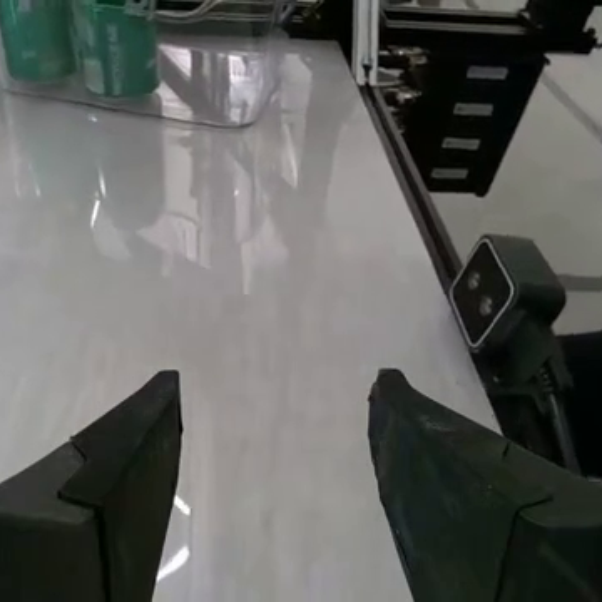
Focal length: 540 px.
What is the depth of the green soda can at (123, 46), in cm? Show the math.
Actual span ~ 6.3 cm
Edge pixels: (77, 50), (156, 44)
Apparent span = sqrt((156 - 77)**2 + (50 - 44)**2) = 79 px
Distance = focal length * actual span / apparent span = 540 * 6.3 / 79 = 43.1 cm
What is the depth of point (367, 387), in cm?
26.6
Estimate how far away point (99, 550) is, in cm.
6.0
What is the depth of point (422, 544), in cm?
8.2
